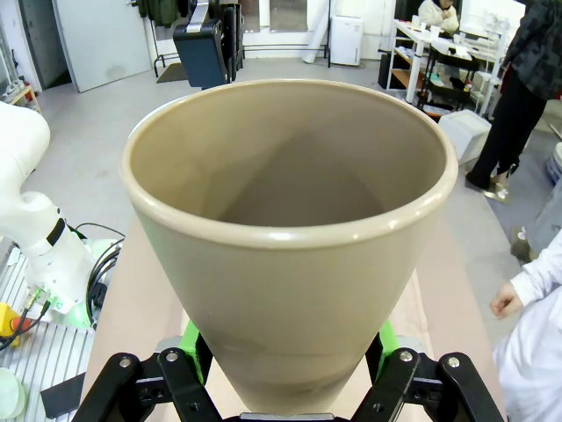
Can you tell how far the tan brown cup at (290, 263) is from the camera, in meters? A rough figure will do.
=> 0.05 meters
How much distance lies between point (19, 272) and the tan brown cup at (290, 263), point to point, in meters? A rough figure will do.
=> 0.92 meters
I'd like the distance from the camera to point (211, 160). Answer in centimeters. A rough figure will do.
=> 11 centimeters
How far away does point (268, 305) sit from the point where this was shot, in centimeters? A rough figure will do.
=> 6 centimeters
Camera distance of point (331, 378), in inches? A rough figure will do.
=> 4 inches
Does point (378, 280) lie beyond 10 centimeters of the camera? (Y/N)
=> N
